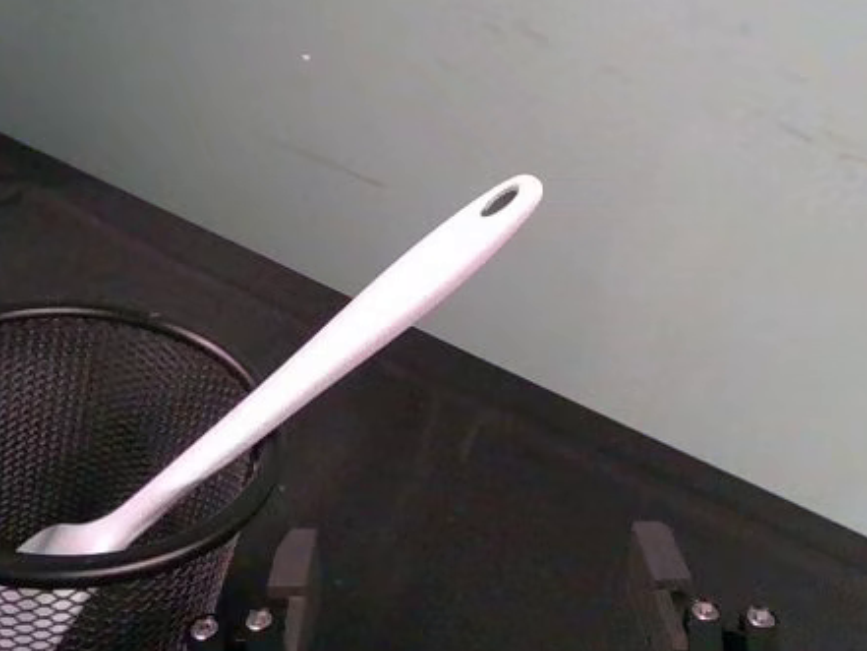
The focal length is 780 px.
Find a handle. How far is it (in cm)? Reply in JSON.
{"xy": [437, 264], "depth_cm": 16.4}
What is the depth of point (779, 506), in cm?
38.7
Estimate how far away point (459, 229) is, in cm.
17.2
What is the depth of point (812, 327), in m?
0.680
